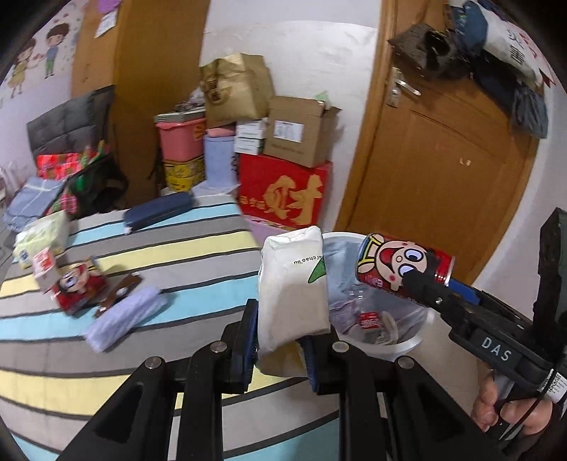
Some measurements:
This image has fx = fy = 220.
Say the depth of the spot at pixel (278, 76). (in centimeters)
Approximately 77.2 cm.
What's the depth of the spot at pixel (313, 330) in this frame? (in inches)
It's 3.4 in away.
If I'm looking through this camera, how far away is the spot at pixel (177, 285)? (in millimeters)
The depth is 258 mm.
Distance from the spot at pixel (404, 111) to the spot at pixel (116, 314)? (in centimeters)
It's about 101.8 cm.
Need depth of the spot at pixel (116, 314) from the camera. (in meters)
Its depth is about 0.177 m.
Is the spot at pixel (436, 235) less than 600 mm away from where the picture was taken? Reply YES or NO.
NO
